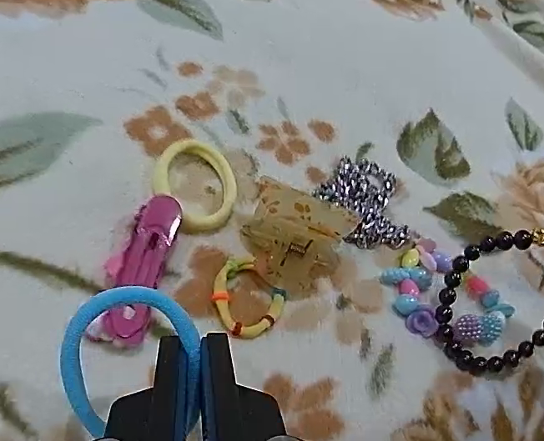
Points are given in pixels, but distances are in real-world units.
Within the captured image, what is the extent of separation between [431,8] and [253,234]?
33.1cm

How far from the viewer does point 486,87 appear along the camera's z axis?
36.5 centimetres

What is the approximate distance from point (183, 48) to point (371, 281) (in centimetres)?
14.5

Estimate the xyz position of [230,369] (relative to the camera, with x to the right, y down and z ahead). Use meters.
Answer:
(-0.008, 0.031, 0.104)

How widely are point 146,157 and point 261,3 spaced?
0.155 m

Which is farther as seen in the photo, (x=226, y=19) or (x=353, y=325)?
(x=226, y=19)

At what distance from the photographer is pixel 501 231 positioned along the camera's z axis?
263mm

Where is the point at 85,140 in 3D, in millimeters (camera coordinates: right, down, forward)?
(-75, -33, 196)

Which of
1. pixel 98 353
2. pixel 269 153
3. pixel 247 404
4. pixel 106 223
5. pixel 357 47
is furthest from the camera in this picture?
pixel 357 47

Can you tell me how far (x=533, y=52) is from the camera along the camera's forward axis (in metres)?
0.488

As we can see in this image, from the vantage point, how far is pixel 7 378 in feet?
0.435

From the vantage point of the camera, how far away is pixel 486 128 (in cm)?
32.6

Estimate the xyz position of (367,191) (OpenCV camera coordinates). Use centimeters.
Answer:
(4.6, -1.4, 24.1)

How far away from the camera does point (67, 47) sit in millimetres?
218

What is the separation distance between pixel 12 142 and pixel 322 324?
13.9cm

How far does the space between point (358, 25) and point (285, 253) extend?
0.216 meters

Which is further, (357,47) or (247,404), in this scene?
(357,47)

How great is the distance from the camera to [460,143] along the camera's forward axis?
0.300 metres

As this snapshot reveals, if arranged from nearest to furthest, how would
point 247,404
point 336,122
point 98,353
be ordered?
1. point 247,404
2. point 98,353
3. point 336,122

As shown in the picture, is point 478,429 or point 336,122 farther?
point 336,122

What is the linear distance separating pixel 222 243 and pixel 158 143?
5.2 centimetres

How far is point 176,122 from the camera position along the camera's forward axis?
0.220 m

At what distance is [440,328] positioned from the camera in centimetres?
20.7
